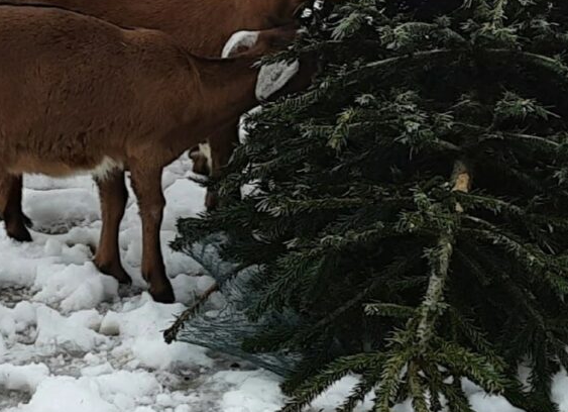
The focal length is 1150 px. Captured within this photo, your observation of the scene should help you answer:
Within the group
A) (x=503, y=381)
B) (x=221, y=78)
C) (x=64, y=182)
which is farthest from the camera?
(x=64, y=182)

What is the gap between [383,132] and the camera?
3.98 metres

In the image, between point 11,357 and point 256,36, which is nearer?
point 11,357

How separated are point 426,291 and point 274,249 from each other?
0.81 meters

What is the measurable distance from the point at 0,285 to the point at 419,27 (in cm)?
196

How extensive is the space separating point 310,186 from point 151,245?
2.82 ft

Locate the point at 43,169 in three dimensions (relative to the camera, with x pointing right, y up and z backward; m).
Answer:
(-0.93, 0.14, -4.44)

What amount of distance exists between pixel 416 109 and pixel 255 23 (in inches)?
68.0

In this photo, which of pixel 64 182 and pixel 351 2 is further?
pixel 64 182

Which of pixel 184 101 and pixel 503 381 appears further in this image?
pixel 184 101

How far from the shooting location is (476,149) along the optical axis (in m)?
3.98

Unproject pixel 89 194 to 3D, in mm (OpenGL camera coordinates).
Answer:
(-951, 57, -5616)

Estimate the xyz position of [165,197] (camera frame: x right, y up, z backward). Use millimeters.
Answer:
(-581, 43, -5673)

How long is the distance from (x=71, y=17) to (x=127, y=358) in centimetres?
137

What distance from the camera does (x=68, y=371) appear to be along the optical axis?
3989mm

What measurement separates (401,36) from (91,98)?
4.04ft

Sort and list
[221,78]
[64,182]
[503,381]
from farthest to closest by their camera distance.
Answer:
[64,182]
[221,78]
[503,381]

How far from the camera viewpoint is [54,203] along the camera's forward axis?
5464 mm

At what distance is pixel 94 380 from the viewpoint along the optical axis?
12.5 feet

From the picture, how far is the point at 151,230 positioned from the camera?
466 cm

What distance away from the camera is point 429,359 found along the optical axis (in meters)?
3.30

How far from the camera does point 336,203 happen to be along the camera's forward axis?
384cm

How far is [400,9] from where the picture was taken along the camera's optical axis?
498cm
